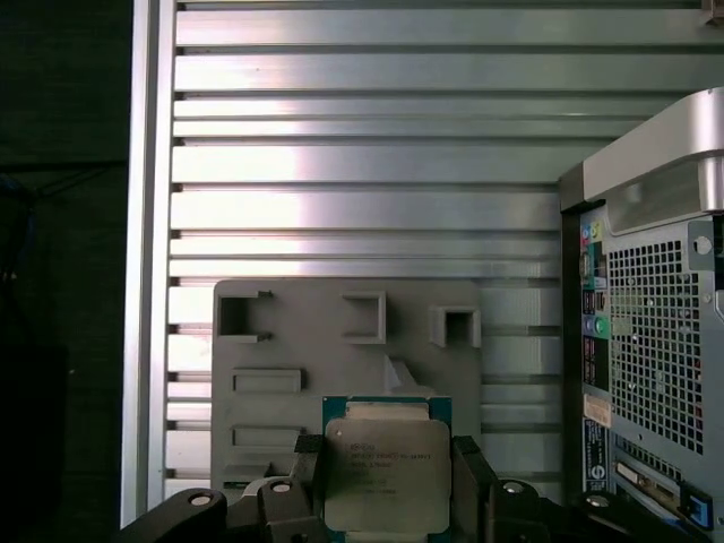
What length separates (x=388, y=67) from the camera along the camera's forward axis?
38.1 centimetres

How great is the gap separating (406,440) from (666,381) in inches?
7.42

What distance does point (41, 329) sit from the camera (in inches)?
47.66

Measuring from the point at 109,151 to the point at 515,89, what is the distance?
3.924 ft

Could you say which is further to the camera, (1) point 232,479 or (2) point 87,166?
(2) point 87,166

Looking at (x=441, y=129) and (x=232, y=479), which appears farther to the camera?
(x=441, y=129)

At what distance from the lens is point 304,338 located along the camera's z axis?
0.366m

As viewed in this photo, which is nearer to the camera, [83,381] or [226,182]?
[226,182]

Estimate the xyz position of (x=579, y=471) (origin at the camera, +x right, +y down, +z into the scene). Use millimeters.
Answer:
(172, 152, 348)

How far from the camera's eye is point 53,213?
1225 mm

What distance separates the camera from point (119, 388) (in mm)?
1193

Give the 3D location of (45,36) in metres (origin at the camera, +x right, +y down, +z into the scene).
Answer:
(-0.888, -0.677, 1.255)

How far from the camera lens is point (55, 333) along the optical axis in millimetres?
1210

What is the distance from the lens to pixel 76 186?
1.220 m

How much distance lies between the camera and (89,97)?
48.77 inches

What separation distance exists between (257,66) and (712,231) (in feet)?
1.139

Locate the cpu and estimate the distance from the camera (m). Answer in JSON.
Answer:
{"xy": [385, 476], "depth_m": 0.150}

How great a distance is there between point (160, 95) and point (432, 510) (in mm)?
386
